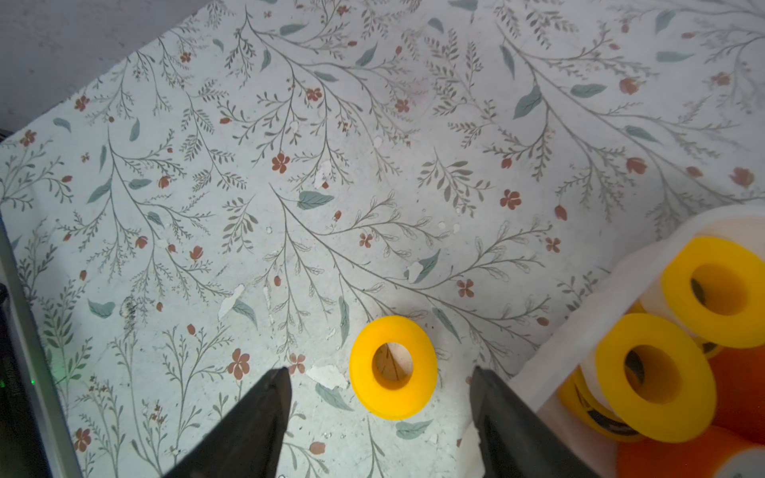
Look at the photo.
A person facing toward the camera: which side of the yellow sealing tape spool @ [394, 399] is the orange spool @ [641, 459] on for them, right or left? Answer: left
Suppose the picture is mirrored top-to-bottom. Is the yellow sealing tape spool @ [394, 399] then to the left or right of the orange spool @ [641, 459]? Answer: left
